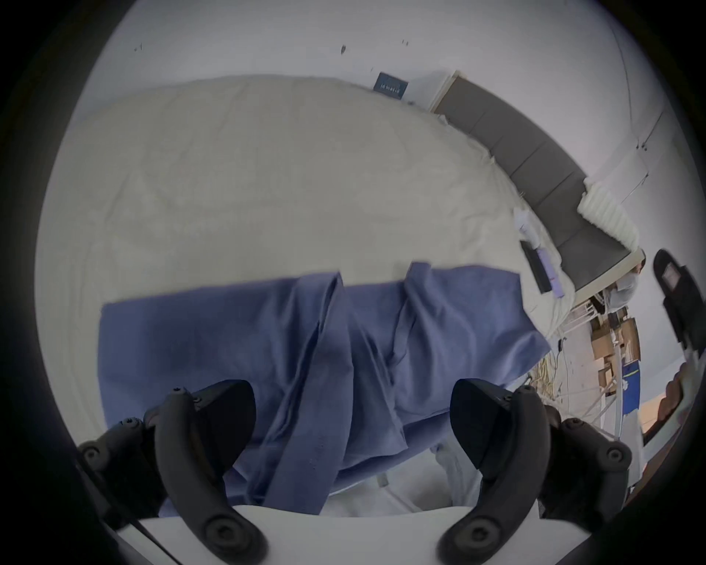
3D dist the spot at column 213, row 281 to the spot at column 300, row 109 ... 16.5 inches
3D dist the spot at column 435, row 215 to the spot at column 453, row 267 ... 3.7 inches
3D dist the spot at column 335, row 179 to the spot at column 329, row 213 ... 2.6 inches
camera-to-spot at column 462, row 213 distance ... 13.7 inches
range to the spot at column 335, row 179 ... 10.1 inches
the spot at column 300, row 109 distance from viewpoint ... 13.3 inches
